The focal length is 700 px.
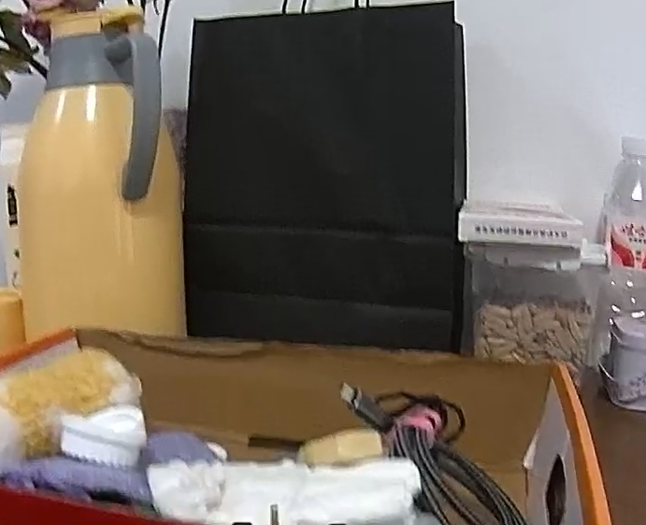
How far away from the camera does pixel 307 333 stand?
621 mm

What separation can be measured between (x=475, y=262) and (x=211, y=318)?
25.1cm

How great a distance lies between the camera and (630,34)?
24.15 inches

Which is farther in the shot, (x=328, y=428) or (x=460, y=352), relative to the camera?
(x=460, y=352)

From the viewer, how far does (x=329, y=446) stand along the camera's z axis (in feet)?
0.942

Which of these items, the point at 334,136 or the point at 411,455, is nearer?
the point at 411,455

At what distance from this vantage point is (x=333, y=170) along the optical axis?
60.4 centimetres

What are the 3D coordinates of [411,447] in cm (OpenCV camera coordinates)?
(4.0, 8.2, 30.3)

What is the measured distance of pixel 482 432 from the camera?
405 millimetres

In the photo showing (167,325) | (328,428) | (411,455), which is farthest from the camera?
(167,325)

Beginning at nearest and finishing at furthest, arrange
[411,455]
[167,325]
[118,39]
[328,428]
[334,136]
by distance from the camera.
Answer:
[411,455]
[328,428]
[118,39]
[167,325]
[334,136]

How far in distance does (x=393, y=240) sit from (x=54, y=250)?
278mm

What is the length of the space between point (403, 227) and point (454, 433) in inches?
10.45

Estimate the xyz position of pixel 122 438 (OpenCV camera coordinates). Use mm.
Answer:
(-91, 79, 299)

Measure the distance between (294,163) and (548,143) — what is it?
0.817ft

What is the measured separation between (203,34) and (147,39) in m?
0.158

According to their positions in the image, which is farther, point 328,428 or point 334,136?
point 334,136

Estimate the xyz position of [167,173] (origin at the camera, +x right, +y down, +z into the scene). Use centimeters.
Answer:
(-12.4, -7.4, 55.0)

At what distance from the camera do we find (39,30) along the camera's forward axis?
56.6cm

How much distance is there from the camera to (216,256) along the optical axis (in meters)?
0.643

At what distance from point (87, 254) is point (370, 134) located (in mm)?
254

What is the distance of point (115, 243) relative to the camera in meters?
0.517

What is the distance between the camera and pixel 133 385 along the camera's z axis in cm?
33.7
